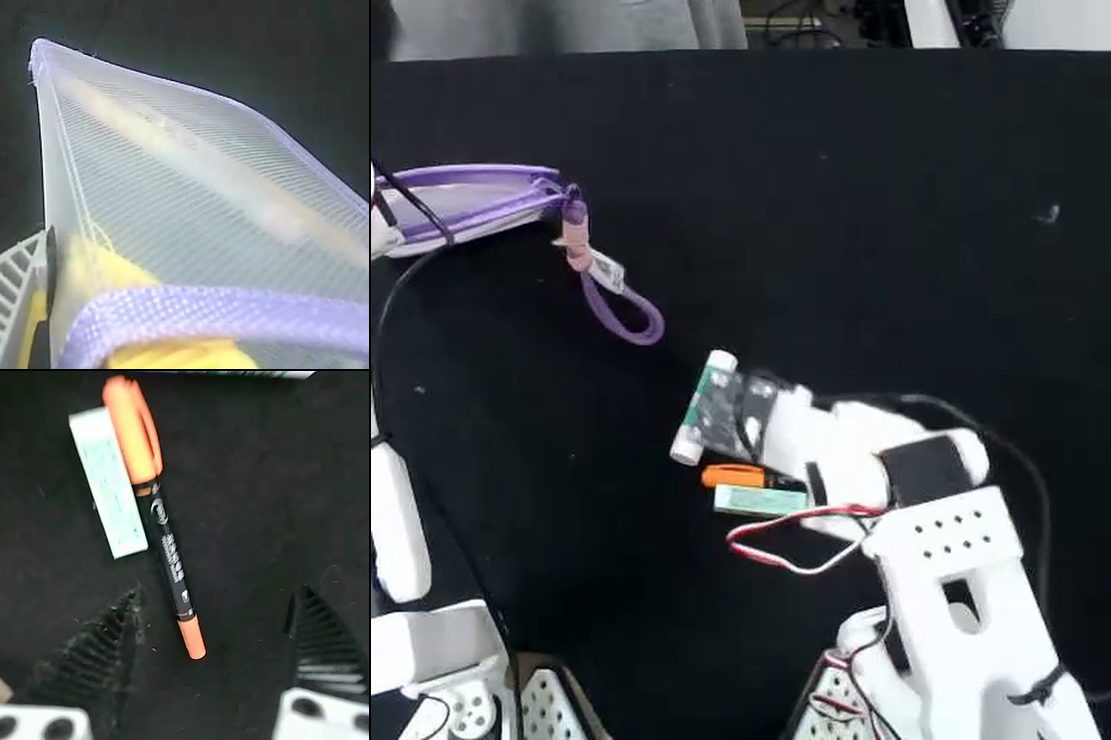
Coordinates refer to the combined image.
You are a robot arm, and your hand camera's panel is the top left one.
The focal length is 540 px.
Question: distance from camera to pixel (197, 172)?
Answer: 22.8 cm.

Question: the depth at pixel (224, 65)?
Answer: 30.2 cm.

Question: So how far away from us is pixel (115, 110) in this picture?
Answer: 23.8 cm.

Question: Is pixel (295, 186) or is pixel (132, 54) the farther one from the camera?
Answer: Pixel (132, 54).

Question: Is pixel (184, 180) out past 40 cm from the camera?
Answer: No.

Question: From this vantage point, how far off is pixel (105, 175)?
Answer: 20.1 cm.

